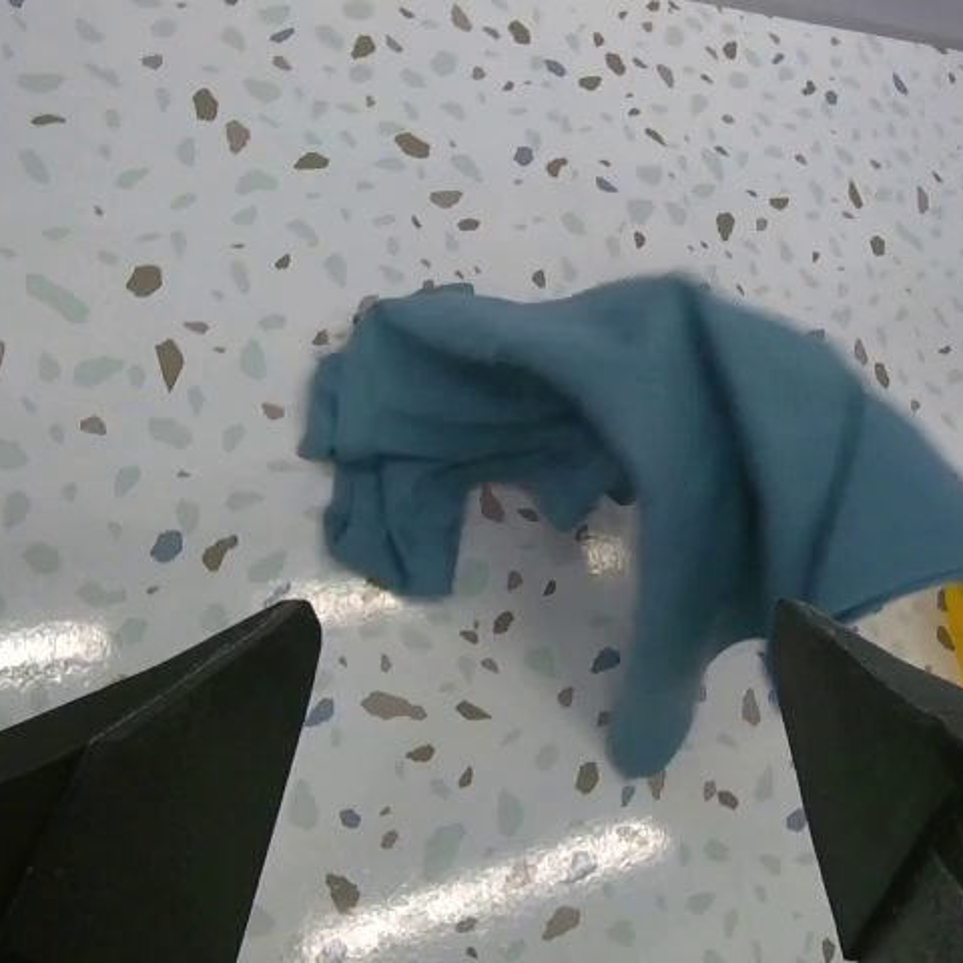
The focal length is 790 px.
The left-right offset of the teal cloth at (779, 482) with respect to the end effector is 80 millimeters to the right.
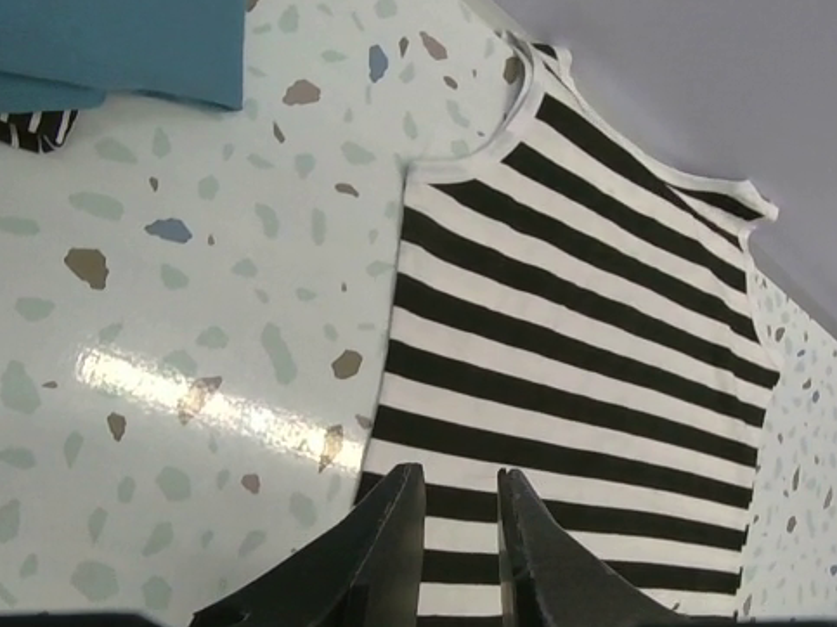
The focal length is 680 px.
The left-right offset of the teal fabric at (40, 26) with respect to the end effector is 159 millimeters to the left.
